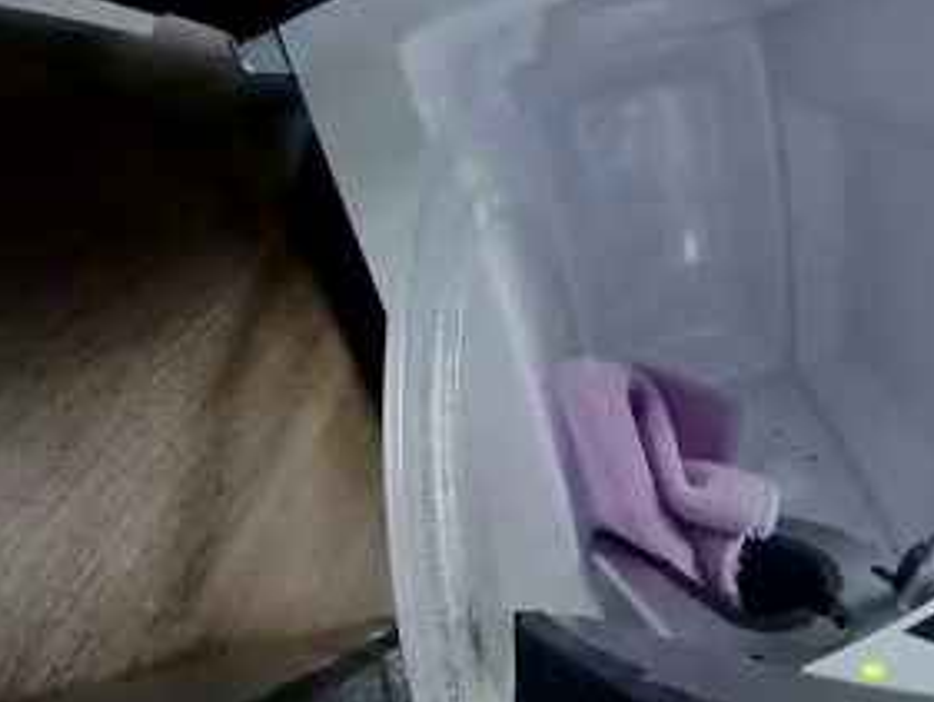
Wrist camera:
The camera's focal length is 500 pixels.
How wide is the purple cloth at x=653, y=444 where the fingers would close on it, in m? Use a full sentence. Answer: Measured across, the purple cloth at x=653, y=444 comes to 0.086 metres.
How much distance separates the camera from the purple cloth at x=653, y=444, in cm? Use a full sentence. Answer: Seen from the camera, the purple cloth at x=653, y=444 lies at a depth of 18.5 centimetres.
